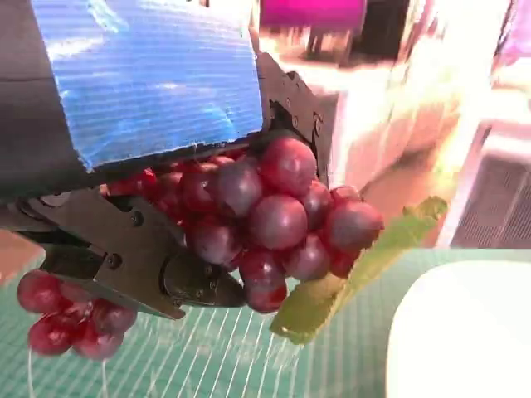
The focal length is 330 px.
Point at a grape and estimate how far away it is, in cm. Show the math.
Location: (265, 211)
Opposite edges: (248, 222), (307, 222)
Apparent size = 307 - 248 = 59 px
True size ≈ 2.0 cm
Depth = focal length × true size / apparent size = 330 × 2.0 / 59 = 11.2 cm
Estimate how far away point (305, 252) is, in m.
0.12
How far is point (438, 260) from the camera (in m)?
0.35
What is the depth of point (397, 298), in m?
0.30
